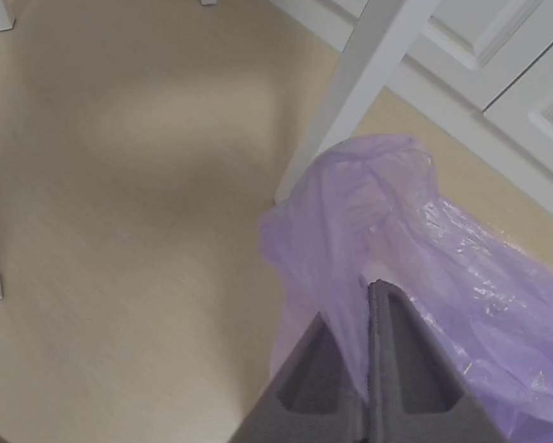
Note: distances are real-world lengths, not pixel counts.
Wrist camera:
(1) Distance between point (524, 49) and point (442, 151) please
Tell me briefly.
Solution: I get 0.209 m.
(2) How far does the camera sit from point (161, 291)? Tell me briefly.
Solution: 0.345 m.
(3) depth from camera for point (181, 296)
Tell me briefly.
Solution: 0.348 m, roughly.
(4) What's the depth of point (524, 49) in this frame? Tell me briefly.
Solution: Maybe 0.287 m.
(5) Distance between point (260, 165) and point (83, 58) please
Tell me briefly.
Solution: Looks like 0.292 m.
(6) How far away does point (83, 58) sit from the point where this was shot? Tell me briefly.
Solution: Somewhere near 0.403 m.
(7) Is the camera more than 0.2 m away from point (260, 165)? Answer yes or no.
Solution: yes
